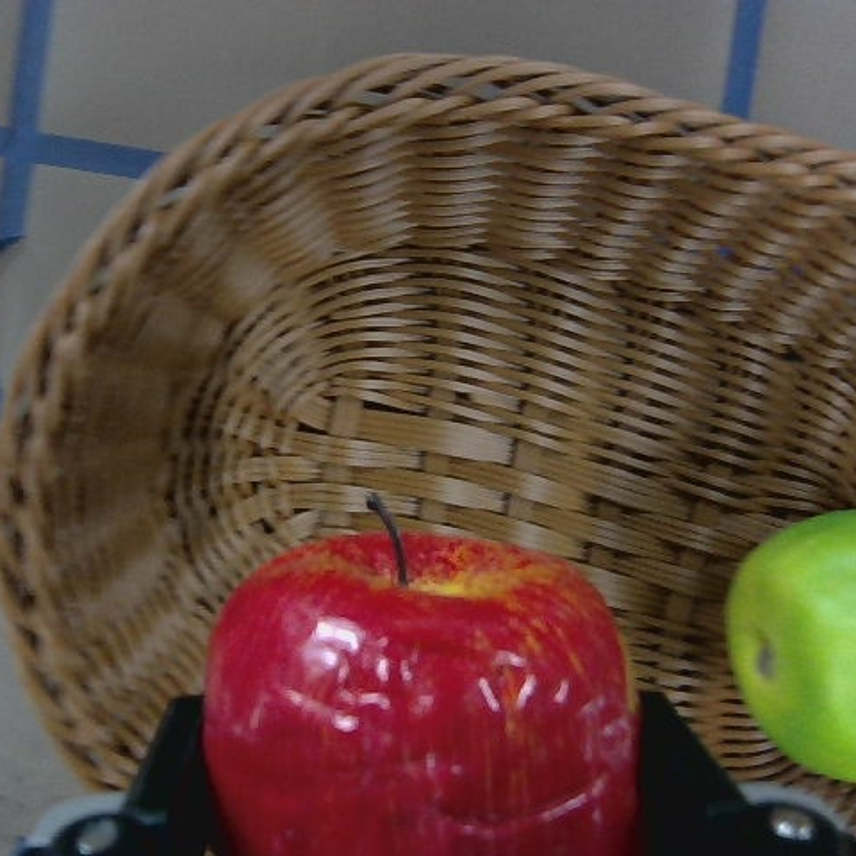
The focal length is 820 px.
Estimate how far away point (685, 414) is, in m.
0.286
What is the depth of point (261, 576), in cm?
13.9
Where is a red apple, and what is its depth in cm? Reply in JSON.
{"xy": [446, 714], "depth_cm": 11.4}
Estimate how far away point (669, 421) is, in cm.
28.5
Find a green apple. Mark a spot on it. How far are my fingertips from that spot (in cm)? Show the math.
Where the fingertips would meet: pixel (416, 732), depth ≈ 16.0 cm
Green apple: pixel (823, 607), depth ≈ 23.2 cm
Forward = object depth − fingertip depth = 23.2 − 16.0 = 7.2 cm
Right of the fingertips ≈ 12.0 cm
Down from the fingertips ≈ -0.8 cm
Straight-line distance = √(forward² + right² + down²) = √(7.2² + 12.0² + (-0.8)²) = 14.0 cm
